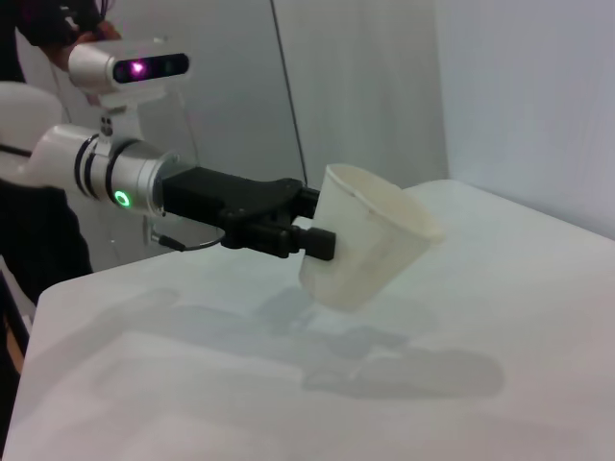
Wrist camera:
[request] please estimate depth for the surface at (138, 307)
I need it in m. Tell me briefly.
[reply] In this image, the depth of the surface at (138, 307) is roughly 0.641 m.
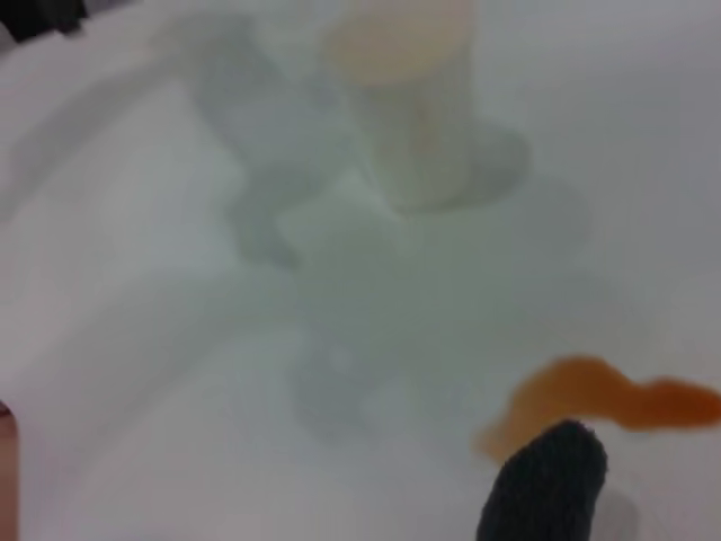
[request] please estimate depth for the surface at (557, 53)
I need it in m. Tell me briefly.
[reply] In this image, the depth of the surface at (557, 53) is roughly 0.425 m.
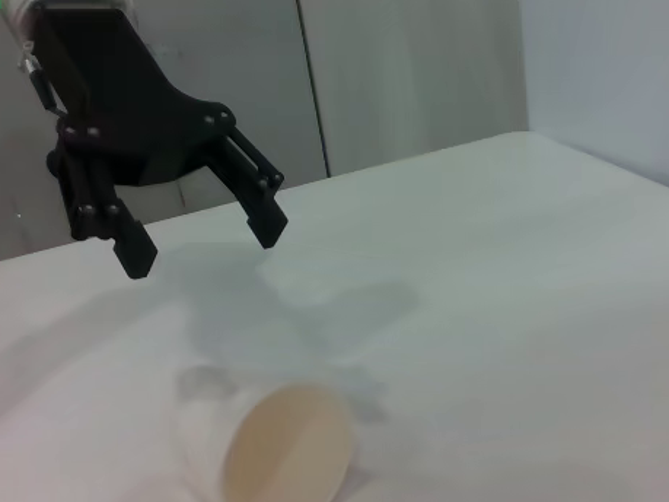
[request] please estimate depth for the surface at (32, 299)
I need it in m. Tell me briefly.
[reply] In this image, the depth of the surface at (32, 299) is roughly 0.688 m.
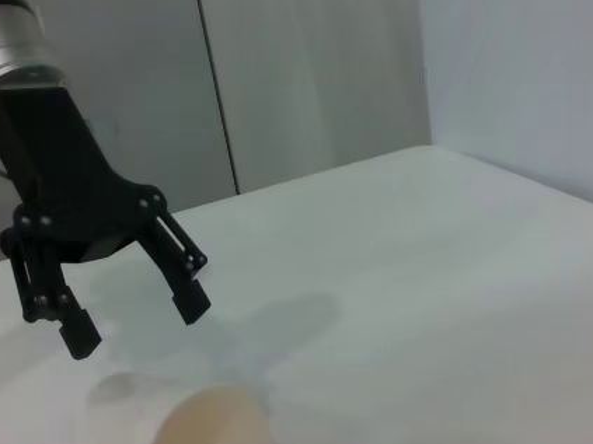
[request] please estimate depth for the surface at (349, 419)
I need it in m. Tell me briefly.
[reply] In this image, the depth of the surface at (349, 419) is roughly 0.469 m.
